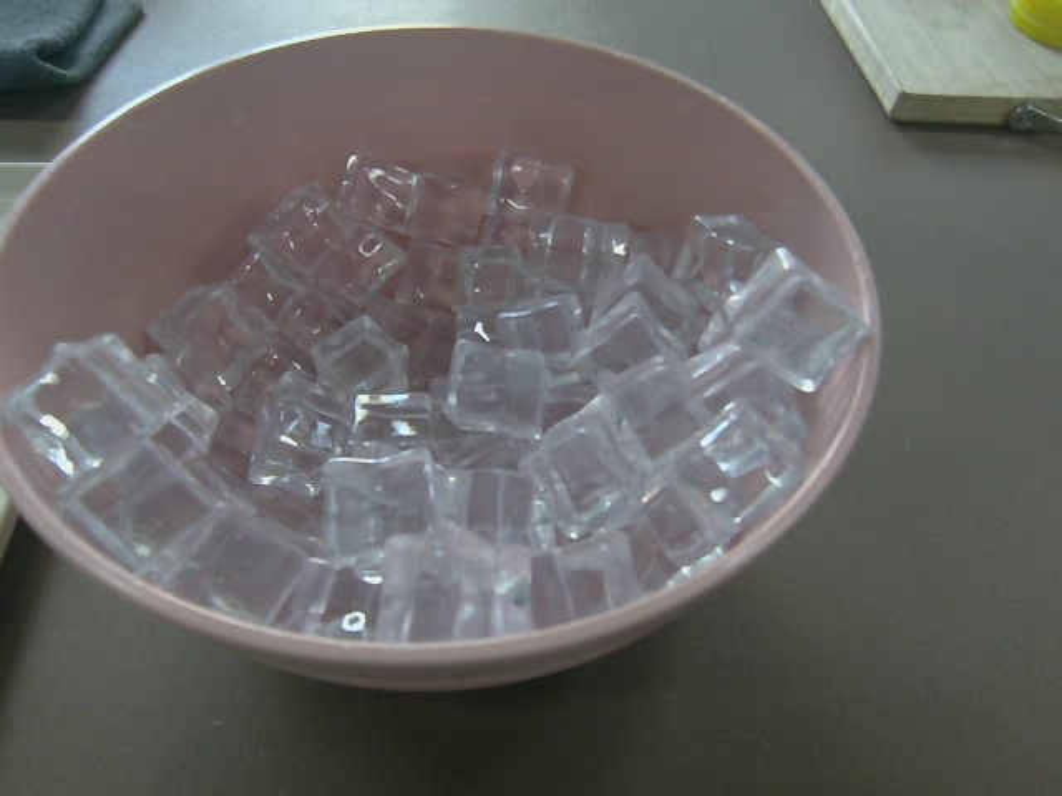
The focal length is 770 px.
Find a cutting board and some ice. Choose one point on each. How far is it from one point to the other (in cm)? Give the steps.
Cutting board: at (949, 62), depth ~ 40.2 cm
Ice: at (359, 360), depth ~ 23.2 cm
Gap in the image plane ~ 31.8 cm
Depth gap = 40.2 - 23.2 = 17.0 cm
Distance = sqrt(gap in the image plane**2 + depth gap**2) = sqrt(31.8**2 + 17.0**2) = 36.1 cm
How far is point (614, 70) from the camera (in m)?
0.234
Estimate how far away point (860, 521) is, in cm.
25.0
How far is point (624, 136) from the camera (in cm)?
24.4
